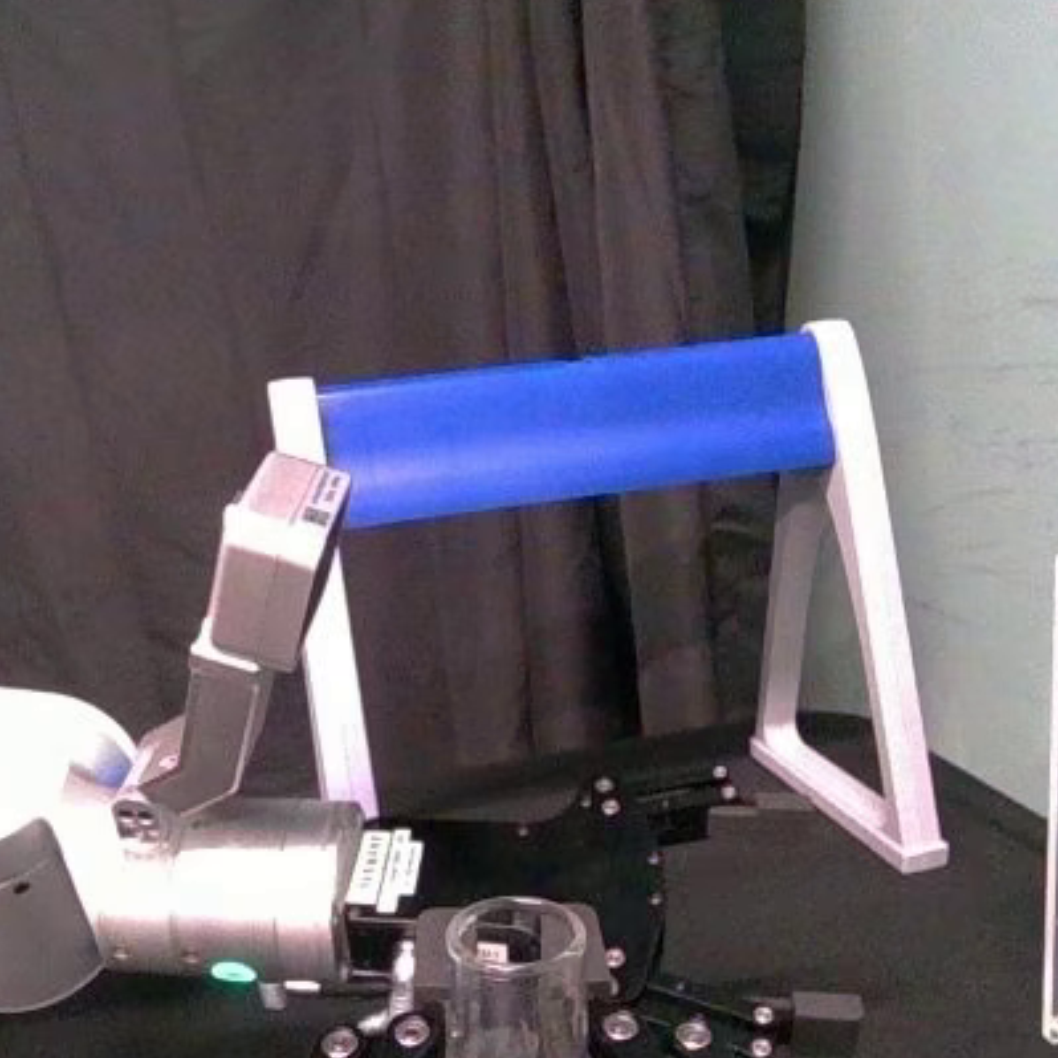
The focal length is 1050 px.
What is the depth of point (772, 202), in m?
1.074
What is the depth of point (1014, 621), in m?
0.986
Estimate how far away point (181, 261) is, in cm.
112.7
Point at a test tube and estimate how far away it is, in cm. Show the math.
Location: (521, 1003)
Opposite edges: (449, 1023), (587, 1023)
Apparent size = 587 - 449 = 138 px
Actual size ≈ 1.9 cm
Depth = focal length · actual size / apparent size = 1050 · 1.9 / 138 = 14.5 cm
